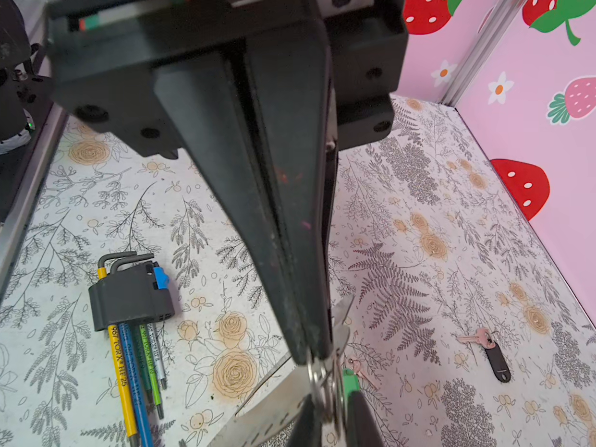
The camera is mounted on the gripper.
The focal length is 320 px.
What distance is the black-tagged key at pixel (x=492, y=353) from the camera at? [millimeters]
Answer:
The camera is 370mm from the black-tagged key at pixel (x=492, y=353).
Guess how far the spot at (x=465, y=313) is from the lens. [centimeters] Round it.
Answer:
That's 40cm.
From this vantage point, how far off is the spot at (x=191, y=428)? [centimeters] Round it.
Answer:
Depth: 27cm.
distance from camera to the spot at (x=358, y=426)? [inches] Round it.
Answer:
Somewhere near 3in.
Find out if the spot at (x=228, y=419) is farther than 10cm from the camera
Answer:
Yep.
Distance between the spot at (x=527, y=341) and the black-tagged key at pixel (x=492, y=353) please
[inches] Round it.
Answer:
My estimate is 3in.
